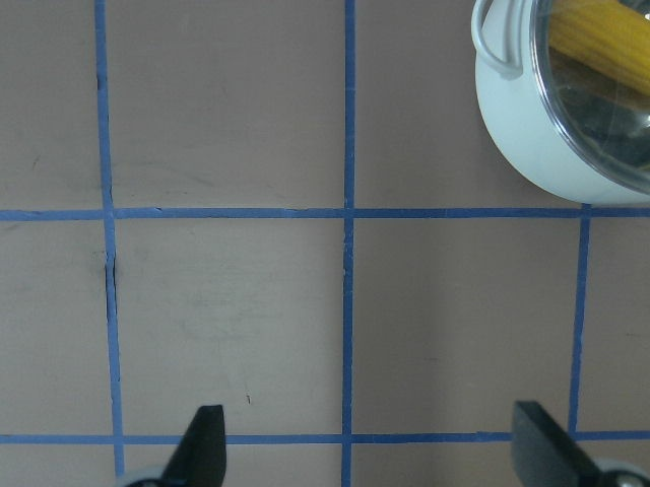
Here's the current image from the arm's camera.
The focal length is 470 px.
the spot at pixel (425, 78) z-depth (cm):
45.8
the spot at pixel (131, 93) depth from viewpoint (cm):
45.6
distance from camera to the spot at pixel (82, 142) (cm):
46.0
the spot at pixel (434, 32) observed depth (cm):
45.4
